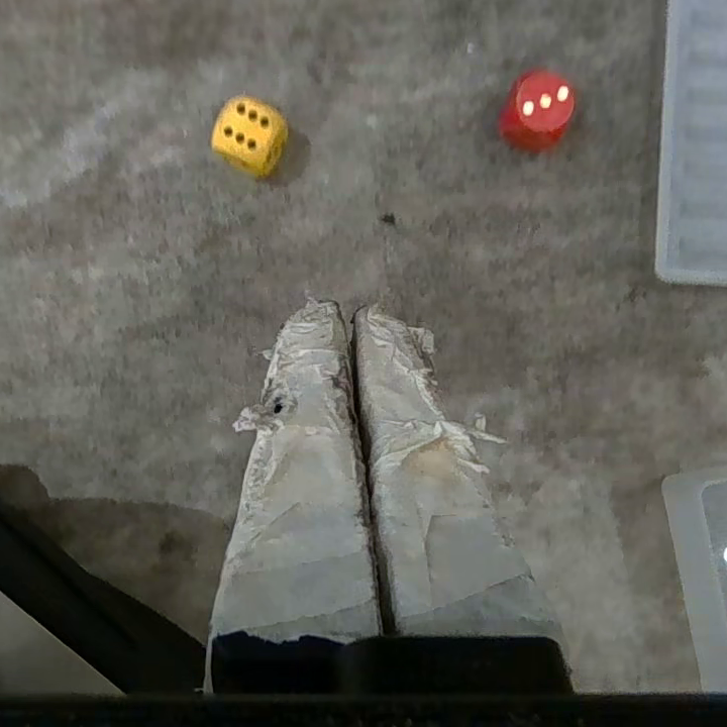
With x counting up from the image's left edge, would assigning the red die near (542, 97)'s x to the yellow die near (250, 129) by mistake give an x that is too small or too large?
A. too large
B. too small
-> A
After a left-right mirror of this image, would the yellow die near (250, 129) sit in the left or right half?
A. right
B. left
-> A
